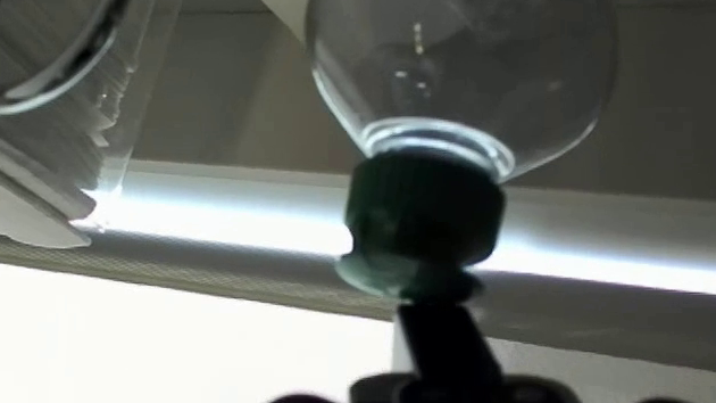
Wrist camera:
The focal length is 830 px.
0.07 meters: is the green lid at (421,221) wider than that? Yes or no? No
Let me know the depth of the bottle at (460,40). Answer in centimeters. The camera is separated from the bottle at (460,40) by 15 centimeters.
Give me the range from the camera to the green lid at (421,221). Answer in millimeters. Measured from the camera, the green lid at (421,221) is 150 millimeters away.
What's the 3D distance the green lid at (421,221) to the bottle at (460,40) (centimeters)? The Euclidean distance from the green lid at (421,221) to the bottle at (460,40) measures 3 centimeters.
